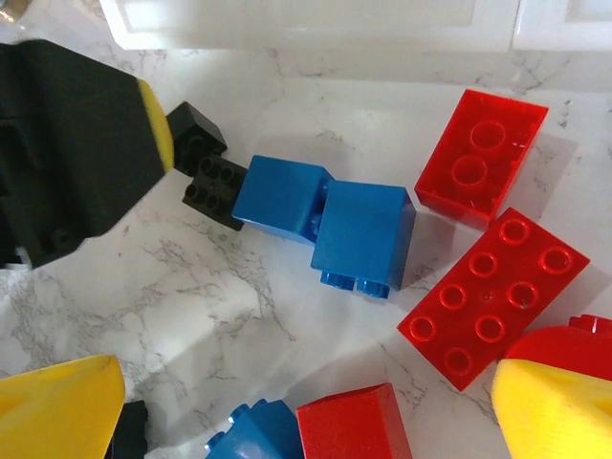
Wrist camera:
Question: Estimate the camera's range to point <341, 278>.
a) 156 mm
b) 553 mm
c) 293 mm
d) 1041 mm
Answer: a)

Question: The red lego at <354, 425> is how far from the camera?
a) 131 mm
b) 81 mm
c) 51 mm
Answer: a)

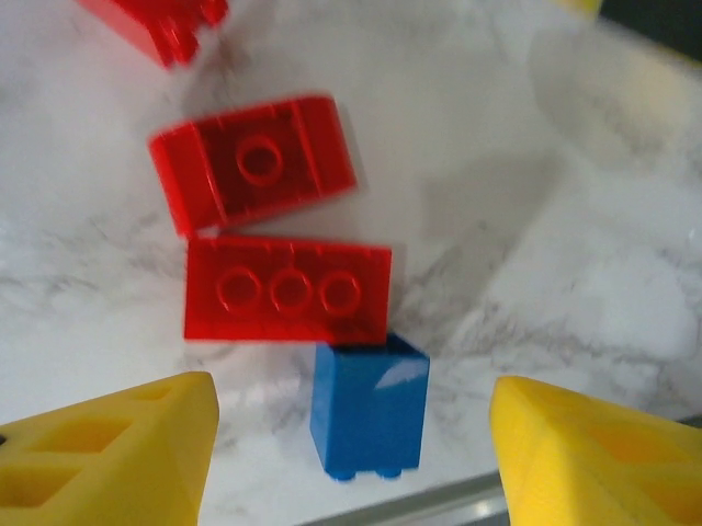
Question: Estimate the camera's range to the blue lego at <368, 412>.
a) 133 mm
b) 68 mm
Answer: a)

Question: Point <69, 128> is how far from the camera?
a) 94 mm
b) 135 mm
Answer: b)

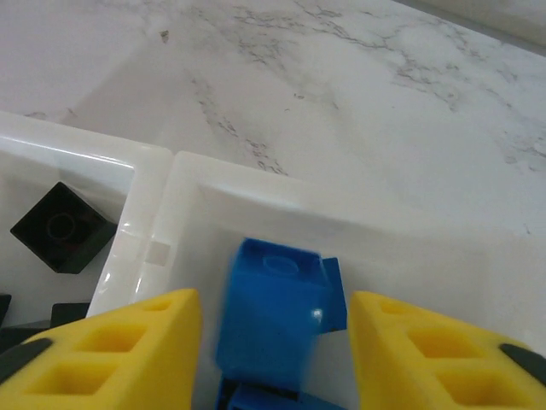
Question: Estimate the camera's range to point <227, 150>.
a) 199 mm
b) 345 mm
Answer: a)

Question: Point <397, 64> is how far from the camera?
a) 895 mm
b) 221 mm
c) 444 mm
d) 110 mm
Answer: b)

